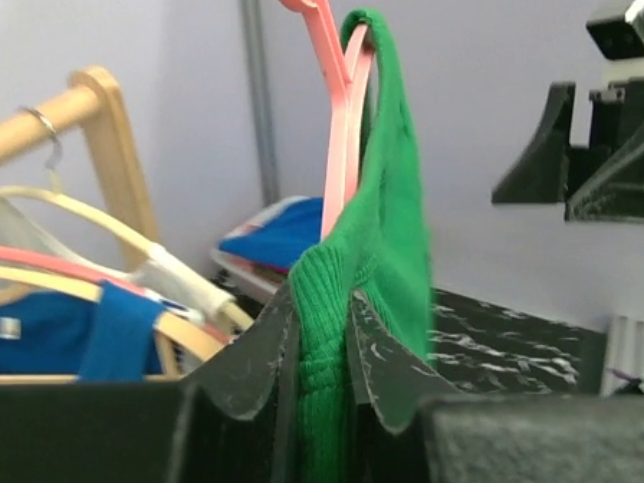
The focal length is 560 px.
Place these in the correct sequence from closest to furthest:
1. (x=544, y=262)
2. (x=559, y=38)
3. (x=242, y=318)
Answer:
(x=242, y=318), (x=559, y=38), (x=544, y=262)

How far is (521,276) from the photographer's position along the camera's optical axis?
1.060m

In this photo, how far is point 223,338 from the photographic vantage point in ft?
1.484

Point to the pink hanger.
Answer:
(341, 120)

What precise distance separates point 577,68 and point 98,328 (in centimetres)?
75.6

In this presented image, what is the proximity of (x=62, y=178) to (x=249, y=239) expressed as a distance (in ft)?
1.149

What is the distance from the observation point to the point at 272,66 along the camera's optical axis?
107.9cm

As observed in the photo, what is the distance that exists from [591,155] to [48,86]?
0.649m

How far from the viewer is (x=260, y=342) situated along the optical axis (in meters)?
0.100

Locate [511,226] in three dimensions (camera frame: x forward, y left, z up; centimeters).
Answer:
(102.3, -34.9, 2.8)

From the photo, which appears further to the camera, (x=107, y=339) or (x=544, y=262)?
(x=544, y=262)

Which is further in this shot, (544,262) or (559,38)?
(544,262)

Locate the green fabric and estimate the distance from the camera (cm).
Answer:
[325,342], 11.1 cm

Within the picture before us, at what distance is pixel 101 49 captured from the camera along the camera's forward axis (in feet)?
2.553

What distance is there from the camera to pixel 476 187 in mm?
1013

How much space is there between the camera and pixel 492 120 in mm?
928

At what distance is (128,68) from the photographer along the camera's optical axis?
0.831m

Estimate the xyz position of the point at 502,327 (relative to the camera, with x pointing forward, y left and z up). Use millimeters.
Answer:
(1014, -328, -155)

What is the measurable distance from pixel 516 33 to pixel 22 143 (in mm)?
706
